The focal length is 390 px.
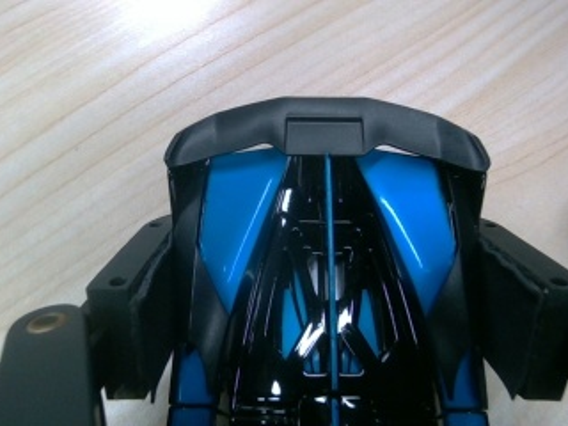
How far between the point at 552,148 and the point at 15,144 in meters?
0.171

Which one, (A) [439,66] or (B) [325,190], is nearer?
(B) [325,190]

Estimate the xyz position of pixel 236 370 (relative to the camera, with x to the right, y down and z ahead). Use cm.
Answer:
(-0.9, 2.9, 7.1)

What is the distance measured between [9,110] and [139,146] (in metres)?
0.047

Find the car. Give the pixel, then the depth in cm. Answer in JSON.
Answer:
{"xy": [329, 258], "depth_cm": 7.3}

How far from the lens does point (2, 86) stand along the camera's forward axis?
129mm

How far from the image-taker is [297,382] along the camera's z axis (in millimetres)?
71

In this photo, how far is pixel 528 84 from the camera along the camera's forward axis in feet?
0.430

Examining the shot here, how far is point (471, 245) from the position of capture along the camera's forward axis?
75mm

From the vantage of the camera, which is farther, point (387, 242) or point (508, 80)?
point (508, 80)

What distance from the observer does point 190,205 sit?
7.5 cm

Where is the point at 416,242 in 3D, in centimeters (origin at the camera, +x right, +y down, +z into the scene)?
(2.5, 0.6, 7.3)

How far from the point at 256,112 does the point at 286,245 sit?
2.7cm

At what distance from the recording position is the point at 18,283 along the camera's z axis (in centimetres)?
10.6

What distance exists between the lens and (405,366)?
0.230 ft

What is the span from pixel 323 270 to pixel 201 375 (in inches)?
1.16

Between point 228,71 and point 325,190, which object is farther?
point 228,71

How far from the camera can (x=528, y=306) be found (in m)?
0.062
